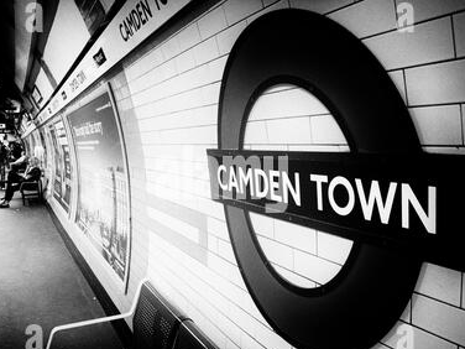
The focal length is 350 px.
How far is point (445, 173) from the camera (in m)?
0.904
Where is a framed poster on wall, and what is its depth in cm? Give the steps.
Location: (102, 181)
Edge pixels: (94, 99), (121, 277)
Size in pixels = √((121 − 94)² + (277 − 99)²) = 180 px
Actual size ≈ 175.0 cm
Distance = focal length × actual size / size in pixels = 350 × 175.0 / 180 = 340.3 cm
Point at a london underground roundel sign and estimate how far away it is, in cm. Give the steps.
Location: (339, 186)
Edge pixels: (277, 12), (386, 332)
Size in pixels = √((386 − 277)² + (332 − 12)²) = 338 px
Actual size ≈ 105.3 cm
Distance = focal length × actual size / size in pixels = 350 × 105.3 / 338 = 109.0 cm
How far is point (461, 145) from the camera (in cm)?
92.1
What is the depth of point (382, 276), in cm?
104.4
